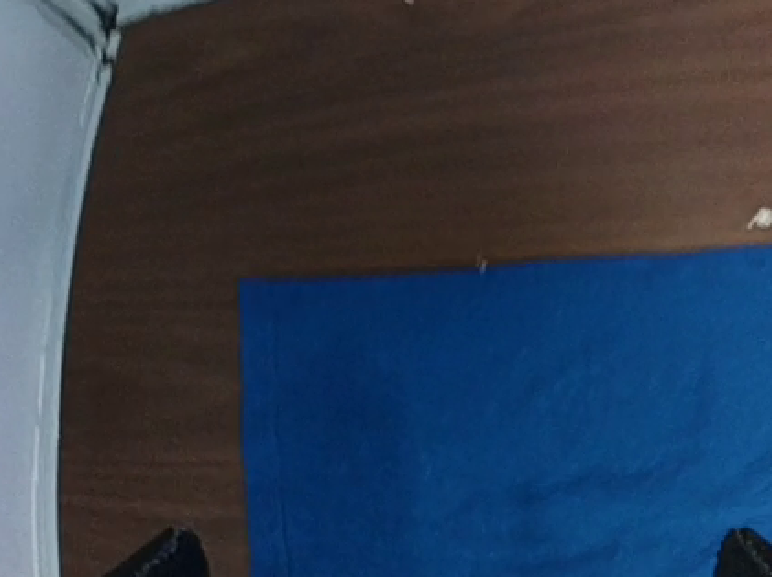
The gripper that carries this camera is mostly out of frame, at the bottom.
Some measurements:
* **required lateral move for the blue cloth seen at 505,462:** Right
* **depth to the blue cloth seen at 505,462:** 23.9cm
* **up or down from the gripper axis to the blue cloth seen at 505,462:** Down
